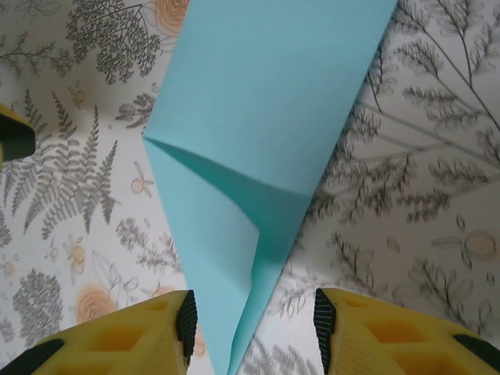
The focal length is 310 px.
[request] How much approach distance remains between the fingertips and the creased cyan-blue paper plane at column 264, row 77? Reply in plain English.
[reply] Along the tool axis, the creased cyan-blue paper plane at column 264, row 77 sits beyond the tool tip by 7.7 centimetres.
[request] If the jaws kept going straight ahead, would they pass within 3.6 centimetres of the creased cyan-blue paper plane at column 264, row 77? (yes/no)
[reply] no
